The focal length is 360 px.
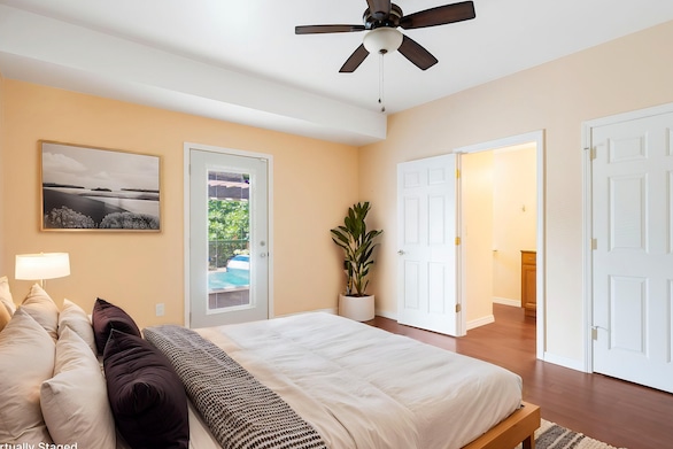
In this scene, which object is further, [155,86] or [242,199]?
[242,199]

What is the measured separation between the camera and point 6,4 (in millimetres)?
2562

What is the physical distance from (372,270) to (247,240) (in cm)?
192

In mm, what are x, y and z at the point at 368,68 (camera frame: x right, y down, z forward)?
(311, -1531, 3508)

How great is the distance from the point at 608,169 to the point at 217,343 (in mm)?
3347

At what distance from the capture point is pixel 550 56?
10.8ft

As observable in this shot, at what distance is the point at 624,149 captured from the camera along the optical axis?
2922 mm

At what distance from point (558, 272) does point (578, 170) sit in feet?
3.11

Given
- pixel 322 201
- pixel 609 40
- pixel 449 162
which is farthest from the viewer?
pixel 322 201

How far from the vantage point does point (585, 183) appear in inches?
123

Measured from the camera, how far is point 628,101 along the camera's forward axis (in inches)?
114

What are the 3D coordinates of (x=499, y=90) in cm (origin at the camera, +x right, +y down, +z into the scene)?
(171, -141, 375)

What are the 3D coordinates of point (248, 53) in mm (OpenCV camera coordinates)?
(-791, -1543, 3238)

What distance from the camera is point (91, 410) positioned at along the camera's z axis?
106cm

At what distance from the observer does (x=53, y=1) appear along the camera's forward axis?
2535 millimetres

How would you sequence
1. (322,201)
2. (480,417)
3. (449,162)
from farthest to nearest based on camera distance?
(322,201) → (449,162) → (480,417)

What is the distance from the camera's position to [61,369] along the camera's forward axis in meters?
1.23

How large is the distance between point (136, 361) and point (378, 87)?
3563 millimetres

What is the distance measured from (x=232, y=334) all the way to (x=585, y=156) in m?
3.26

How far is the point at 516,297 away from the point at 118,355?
5890 millimetres

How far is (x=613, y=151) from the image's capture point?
9.77ft

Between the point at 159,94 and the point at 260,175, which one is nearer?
the point at 159,94

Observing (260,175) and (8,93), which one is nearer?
(8,93)
